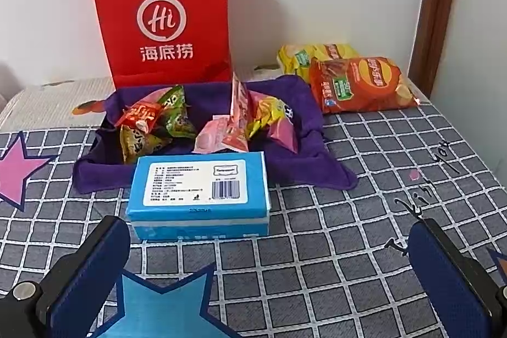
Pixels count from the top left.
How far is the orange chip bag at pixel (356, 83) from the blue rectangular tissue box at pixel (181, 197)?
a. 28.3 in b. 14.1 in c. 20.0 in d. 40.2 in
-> b. 14.1 in
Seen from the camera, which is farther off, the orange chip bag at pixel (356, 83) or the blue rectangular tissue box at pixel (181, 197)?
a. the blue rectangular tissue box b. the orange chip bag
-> b. the orange chip bag
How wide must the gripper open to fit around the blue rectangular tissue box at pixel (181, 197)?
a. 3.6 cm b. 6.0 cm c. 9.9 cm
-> c. 9.9 cm
